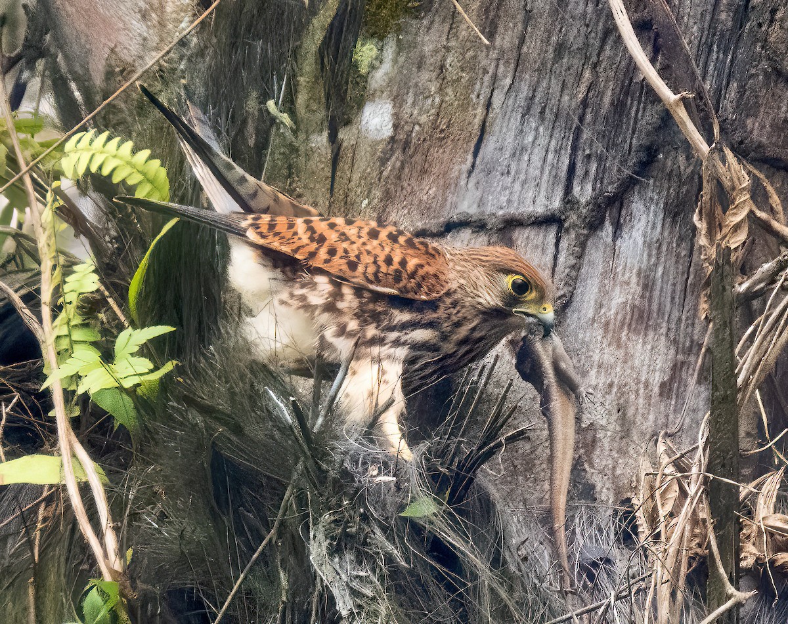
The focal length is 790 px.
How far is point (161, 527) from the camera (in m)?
0.403
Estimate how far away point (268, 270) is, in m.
0.412
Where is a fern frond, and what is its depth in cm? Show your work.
Position in the image: (115, 164)
Edges: (65, 144), (169, 184)
Apparent span = √((169 - 65)² + (184 - 144)²) = 111 px
Real span ≈ 5.7 cm
Distance from the camera = focal length · real span / apparent span = 790 · 5.7 / 111 = 40.6 cm
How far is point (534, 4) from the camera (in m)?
0.403
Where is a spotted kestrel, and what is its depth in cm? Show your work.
Position in the image: (371, 301)
Edges: (122, 200), (547, 329)
Apparent span = √((547 - 122)² + (329 - 200)²) = 444 px
Real span ≈ 23.0 cm
Distance from the camera = focal length · real span / apparent span = 790 · 23.0 / 444 = 40.9 cm
